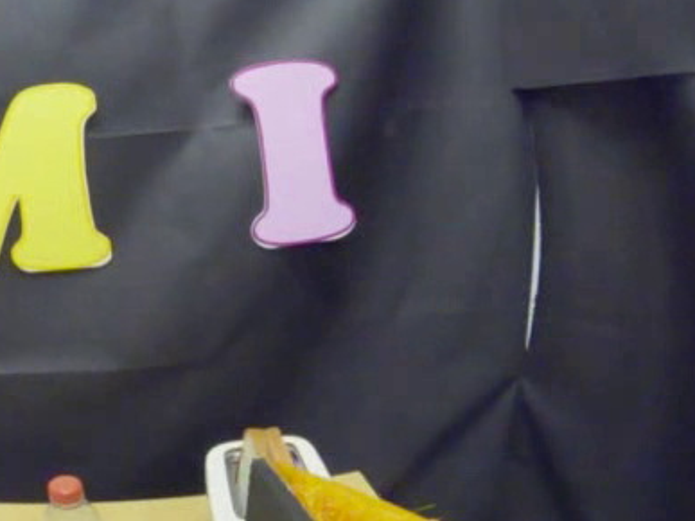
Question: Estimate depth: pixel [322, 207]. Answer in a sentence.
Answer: The range from the camera to pixel [322, 207] is 864 millimetres.

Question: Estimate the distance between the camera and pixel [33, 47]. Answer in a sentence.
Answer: The distance between the camera and pixel [33, 47] comes out to 683 millimetres.

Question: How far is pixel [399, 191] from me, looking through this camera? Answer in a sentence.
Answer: Measured from the camera, pixel [399, 191] is 903 millimetres away.

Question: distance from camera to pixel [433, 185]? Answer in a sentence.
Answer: In this image, the depth of pixel [433, 185] is roughly 906 millimetres.

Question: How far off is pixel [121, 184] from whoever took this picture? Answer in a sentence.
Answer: Measured from the camera, pixel [121, 184] is 761 millimetres away.

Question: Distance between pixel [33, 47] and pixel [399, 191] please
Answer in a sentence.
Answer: The Euclidean distance from pixel [33, 47] to pixel [399, 191] measures 605 millimetres.

